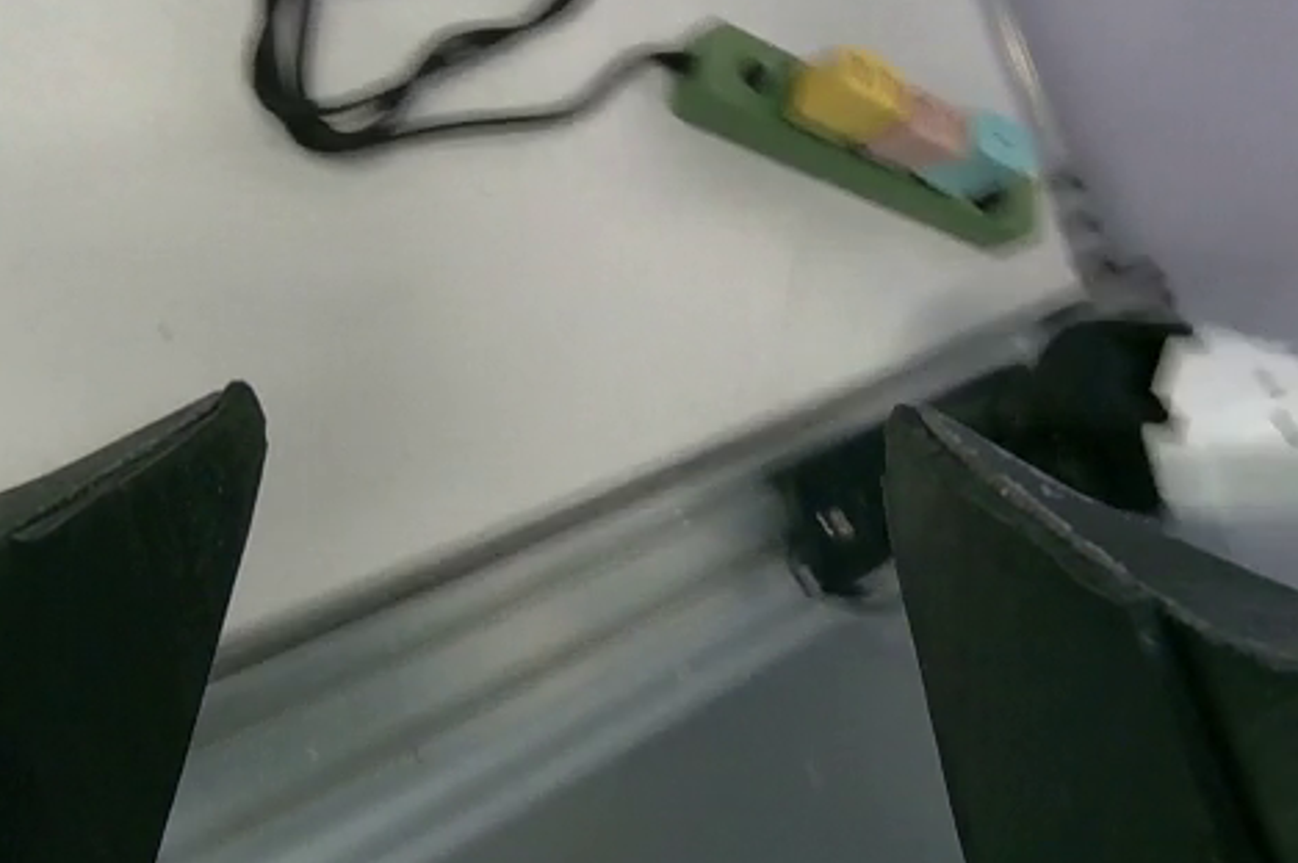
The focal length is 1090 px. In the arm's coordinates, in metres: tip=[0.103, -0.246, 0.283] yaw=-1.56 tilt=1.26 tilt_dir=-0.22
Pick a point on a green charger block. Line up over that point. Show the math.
Green charger block: at (732, 92)
Where the gripper would land: (140, 543)
Offset right in the image ≈ 0.233 m
Offset up in the image ≈ 0.224 m
Image right, in the arm's axes = (cos(yaw), sin(yaw)) = (cos(-1.56), sin(-1.56)) = (0.011, -1.000)
Image up, in the arm's axes = (-sin(yaw), cos(yaw)) = (1.000, 0.011)
Move = offset right · image right + offset up · image up = 0.233 · (0.011, -1.000) + 0.224 · (1.000, 0.011) = (0.227, -0.231) m
Target = tip + move = (0.103, -0.246) + (0.227, -0.231) = (0.330, -0.477) m
Distance to move = √(0.227² + (-0.231)²) = 0.324 m
Lined up already (within 0.02 m)? 0.324 ≥ 0.02, so no
